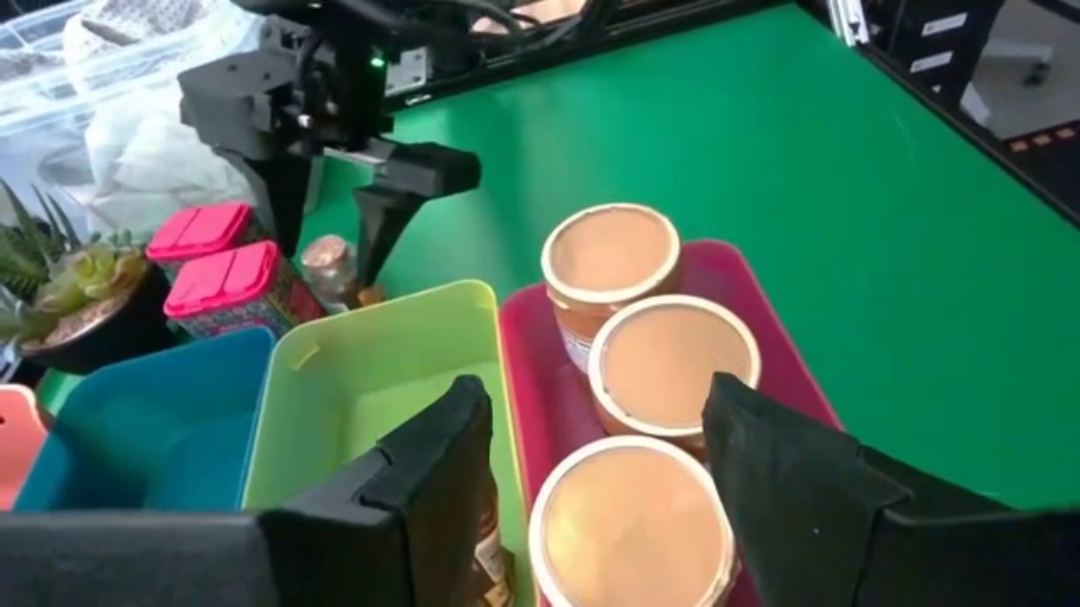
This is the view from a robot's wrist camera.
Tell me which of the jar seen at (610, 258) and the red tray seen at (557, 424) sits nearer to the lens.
jar

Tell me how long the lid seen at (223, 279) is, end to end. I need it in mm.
63

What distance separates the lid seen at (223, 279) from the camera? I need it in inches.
11.9

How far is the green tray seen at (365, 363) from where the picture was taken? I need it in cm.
33.8

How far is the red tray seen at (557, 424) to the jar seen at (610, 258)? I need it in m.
0.106

